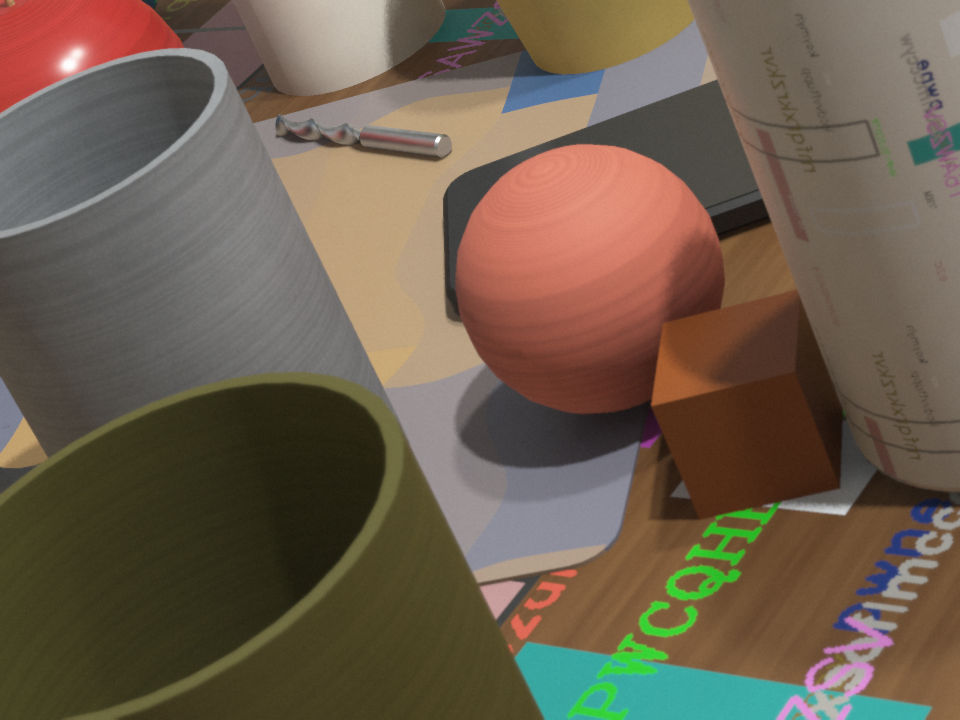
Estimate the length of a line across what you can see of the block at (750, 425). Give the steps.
Actual size ≈ 4.2 cm
Edges: (722, 308), (770, 503)
Size in pixels = √((770 - 722)² + (503 - 308)²) = 201 px
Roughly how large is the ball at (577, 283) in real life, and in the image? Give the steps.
Actual size ≈ 5.8 cm
Edges: (503, 381), (666, 168)
Size in pixels = √((666 - 503)² + (381 - 168)²) = 268 px
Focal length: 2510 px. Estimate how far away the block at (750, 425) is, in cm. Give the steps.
Depth = focal length · actual size / size in pixels = 2510 · 4.2 / 201 = 52.4 cm
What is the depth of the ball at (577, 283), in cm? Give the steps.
Depth = focal length · actual size / size in pixels = 2510 · 5.8 / 268 = 54.3 cm
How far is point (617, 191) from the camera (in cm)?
53.2
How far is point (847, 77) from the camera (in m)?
0.44
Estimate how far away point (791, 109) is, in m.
0.45
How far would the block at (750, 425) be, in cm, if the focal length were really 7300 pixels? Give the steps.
Depth = focal length · actual size / size in pixels = 7300 · 4.2 / 201 = 152.5 cm
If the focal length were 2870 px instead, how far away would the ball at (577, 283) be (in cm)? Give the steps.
Depth = focal length · actual size / size in pixels = 2870 · 5.8 / 268 = 62.1 cm
